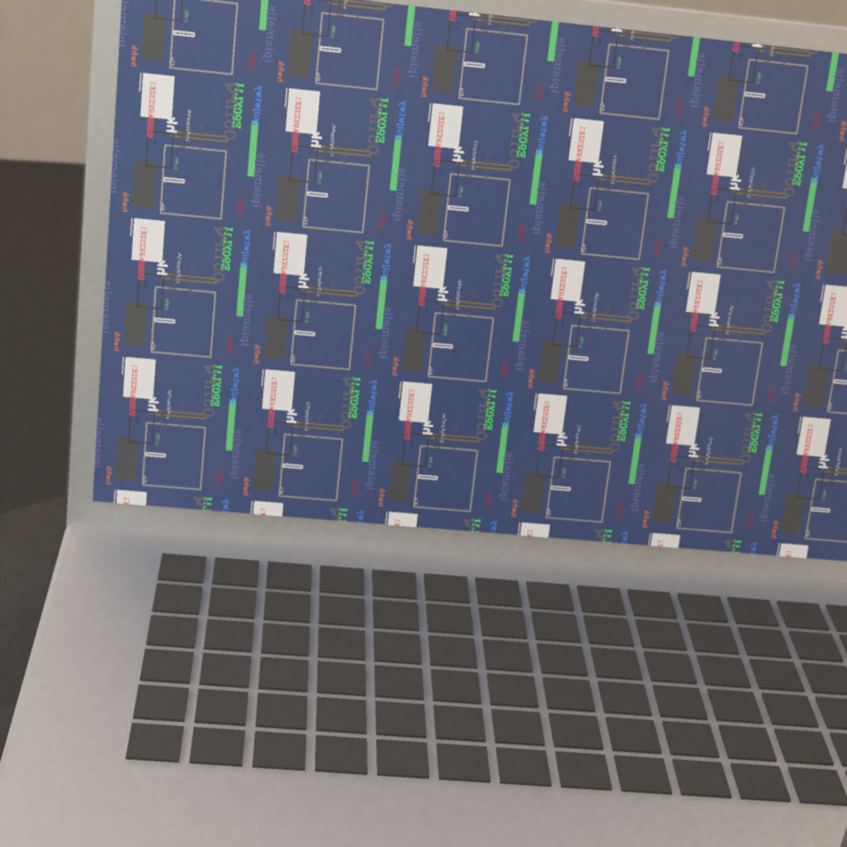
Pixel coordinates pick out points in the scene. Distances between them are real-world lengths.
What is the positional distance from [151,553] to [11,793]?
0.132 m

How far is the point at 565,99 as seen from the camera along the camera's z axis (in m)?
0.569

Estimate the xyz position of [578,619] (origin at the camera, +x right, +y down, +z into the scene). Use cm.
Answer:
(5.6, 7.0, 58.1)

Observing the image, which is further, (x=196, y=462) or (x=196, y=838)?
(x=196, y=462)

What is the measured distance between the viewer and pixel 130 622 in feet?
1.796

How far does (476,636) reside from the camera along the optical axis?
0.565 metres

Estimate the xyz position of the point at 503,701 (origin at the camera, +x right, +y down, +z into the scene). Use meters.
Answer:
(0.026, 0.091, 0.533)

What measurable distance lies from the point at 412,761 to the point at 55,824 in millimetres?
109

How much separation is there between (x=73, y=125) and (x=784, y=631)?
288.2 cm

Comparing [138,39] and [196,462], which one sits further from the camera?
[196,462]

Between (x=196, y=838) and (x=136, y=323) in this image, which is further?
(x=136, y=323)

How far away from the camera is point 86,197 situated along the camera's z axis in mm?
566

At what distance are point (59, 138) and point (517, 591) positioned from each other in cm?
286.1

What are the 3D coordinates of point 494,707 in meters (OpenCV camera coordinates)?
(0.023, 0.093, 0.531)

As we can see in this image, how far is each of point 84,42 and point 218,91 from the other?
2.767 meters

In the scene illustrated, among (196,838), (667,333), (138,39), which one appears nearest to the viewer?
(196,838)

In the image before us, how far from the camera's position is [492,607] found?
1.907 feet

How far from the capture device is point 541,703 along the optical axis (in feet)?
1.759

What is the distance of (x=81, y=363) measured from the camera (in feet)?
1.908

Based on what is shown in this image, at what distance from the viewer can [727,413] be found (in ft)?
1.978

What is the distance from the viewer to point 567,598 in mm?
590

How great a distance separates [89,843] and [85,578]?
5.14 inches

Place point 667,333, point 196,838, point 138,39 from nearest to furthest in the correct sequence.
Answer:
point 196,838 < point 138,39 < point 667,333
